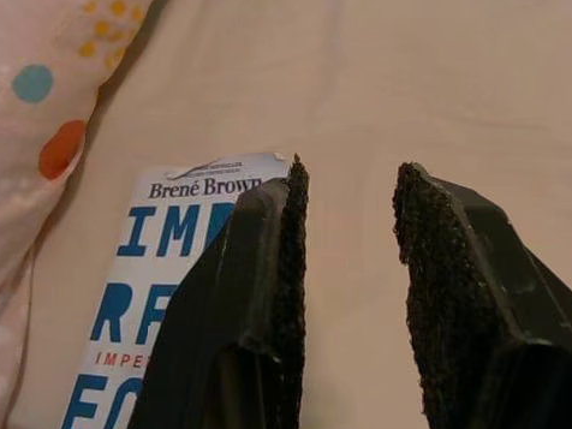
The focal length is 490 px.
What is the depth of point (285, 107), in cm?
42.0
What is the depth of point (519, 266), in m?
0.069
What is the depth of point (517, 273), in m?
0.067
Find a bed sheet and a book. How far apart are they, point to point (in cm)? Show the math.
Bed sheet: pixel (471, 21), depth ≈ 45.1 cm
Book: pixel (179, 207), depth ≈ 36.1 cm
Offset in the image plane ≈ 29.5 cm
Depth offset = 45.1 − 36.1 = 9.0 cm
Total distance = √(offset in the image plane² + depth offset²) = √(29.5² + 9.0²) = 30.8 cm
